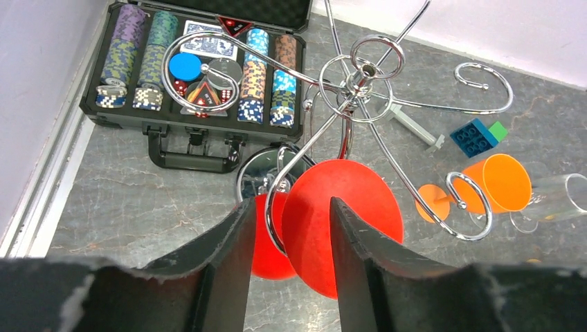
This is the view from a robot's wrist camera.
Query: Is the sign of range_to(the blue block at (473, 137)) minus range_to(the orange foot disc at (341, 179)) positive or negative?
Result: Positive
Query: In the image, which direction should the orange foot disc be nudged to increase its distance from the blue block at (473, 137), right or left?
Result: Left
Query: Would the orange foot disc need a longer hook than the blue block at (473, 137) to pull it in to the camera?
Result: No
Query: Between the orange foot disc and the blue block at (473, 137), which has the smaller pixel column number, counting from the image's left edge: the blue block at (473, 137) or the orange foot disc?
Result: The orange foot disc
